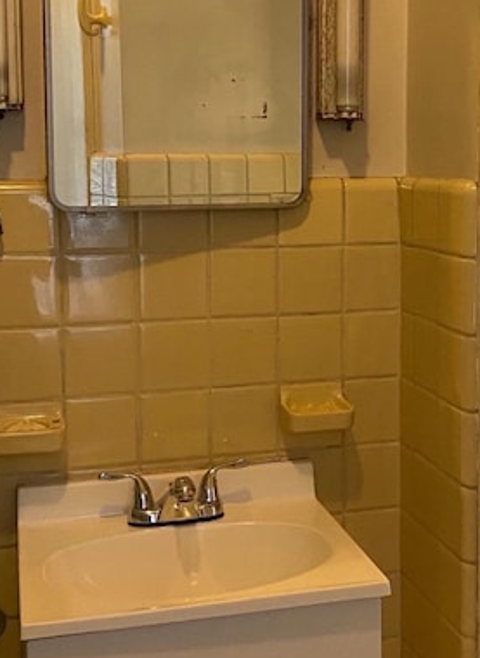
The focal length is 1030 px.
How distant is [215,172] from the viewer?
5.47 feet

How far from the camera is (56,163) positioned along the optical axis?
160 cm

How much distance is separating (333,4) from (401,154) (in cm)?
28

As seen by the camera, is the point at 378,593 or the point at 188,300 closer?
the point at 378,593

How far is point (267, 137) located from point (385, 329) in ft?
1.29

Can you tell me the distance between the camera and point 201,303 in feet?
5.62

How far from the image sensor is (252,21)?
1.66 m

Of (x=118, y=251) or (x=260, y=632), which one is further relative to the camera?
(x=118, y=251)

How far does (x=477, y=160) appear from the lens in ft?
4.81

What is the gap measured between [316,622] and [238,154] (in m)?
0.74

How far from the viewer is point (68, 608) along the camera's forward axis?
1.35 metres

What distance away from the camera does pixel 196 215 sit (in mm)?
1693

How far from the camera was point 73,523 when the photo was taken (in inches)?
65.6

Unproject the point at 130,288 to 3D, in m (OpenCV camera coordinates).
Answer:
(-0.17, -0.07, 1.68)

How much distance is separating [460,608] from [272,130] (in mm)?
810

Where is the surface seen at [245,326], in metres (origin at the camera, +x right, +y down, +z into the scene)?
(0.01, -0.01, 1.73)

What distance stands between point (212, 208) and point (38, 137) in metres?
0.29

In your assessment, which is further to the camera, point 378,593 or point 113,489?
point 113,489

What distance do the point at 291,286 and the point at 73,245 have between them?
37cm

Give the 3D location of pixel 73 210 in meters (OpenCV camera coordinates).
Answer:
(-0.26, -0.19, 1.62)

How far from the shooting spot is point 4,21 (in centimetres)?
154
